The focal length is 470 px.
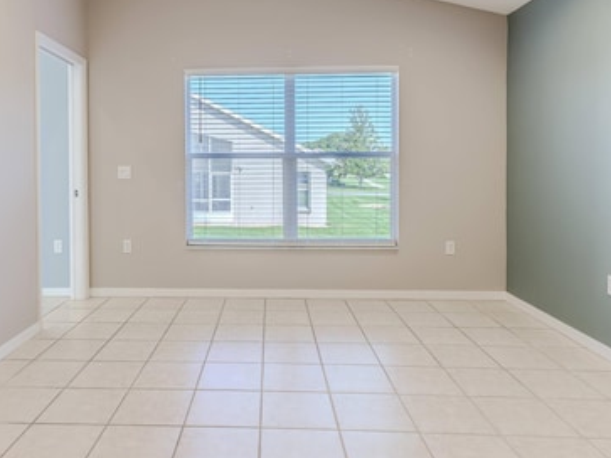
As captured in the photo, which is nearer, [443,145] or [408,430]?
[408,430]

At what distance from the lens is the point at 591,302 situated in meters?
3.20

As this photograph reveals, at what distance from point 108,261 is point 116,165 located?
843mm

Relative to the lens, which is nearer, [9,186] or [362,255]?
[9,186]

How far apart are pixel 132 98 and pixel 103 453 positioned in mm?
2908

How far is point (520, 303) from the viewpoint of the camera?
4.03 meters

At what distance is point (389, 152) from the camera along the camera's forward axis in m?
4.11

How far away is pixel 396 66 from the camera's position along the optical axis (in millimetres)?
3979

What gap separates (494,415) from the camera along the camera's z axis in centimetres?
234

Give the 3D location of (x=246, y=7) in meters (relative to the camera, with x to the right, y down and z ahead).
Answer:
(-0.51, -1.89, 3.82)

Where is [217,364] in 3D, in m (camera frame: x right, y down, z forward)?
(-0.52, 0.77, 2.76)

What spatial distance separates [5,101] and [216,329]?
2.01 meters

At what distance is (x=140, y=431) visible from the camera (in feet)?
6.73

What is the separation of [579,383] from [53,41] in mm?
3955

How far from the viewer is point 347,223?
4.17 m

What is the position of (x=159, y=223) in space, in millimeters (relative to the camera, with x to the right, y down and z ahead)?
(-1290, -60, 4004)

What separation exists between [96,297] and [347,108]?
273cm

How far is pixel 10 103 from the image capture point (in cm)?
270

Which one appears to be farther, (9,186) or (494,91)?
(494,91)

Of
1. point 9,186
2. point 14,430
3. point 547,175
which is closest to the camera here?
point 14,430

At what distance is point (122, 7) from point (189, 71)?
792 millimetres

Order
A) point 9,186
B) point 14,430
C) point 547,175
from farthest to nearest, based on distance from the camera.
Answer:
1. point 547,175
2. point 9,186
3. point 14,430

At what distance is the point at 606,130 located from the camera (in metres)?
2.95
